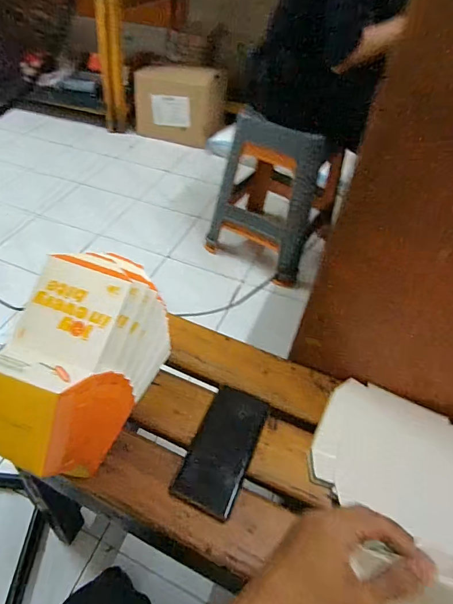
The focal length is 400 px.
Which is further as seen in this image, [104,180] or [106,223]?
[104,180]

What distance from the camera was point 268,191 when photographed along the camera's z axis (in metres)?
1.798

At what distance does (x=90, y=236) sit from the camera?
1.691 m

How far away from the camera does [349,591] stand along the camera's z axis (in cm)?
28.9

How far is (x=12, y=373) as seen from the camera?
1.232ft

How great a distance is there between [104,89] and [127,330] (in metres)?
2.197

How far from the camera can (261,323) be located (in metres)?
1.379

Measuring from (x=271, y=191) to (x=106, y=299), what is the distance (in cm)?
148.6

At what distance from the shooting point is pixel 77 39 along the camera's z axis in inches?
77.87

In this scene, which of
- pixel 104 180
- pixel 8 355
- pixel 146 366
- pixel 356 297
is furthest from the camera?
pixel 104 180

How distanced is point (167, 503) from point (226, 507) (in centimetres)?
7.1

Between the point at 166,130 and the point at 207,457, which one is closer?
the point at 207,457

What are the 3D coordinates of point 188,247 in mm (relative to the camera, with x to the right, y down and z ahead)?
(-155, -217, 1579)

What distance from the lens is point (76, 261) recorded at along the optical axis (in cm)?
44.7

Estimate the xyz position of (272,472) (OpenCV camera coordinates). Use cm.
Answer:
(5.5, 21.2, 51.7)

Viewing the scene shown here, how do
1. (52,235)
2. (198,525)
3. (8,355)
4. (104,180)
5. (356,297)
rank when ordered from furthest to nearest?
(104,180)
(52,235)
(356,297)
(198,525)
(8,355)

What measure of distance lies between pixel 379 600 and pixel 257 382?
339 millimetres

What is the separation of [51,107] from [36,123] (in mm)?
229

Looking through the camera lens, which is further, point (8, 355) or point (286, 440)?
point (286, 440)

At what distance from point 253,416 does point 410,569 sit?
28.9 centimetres

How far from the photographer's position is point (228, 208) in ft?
4.984

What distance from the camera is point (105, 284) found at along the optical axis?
43.5 cm

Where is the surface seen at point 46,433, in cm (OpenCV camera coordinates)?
(-17.3, 12.6, 37.0)
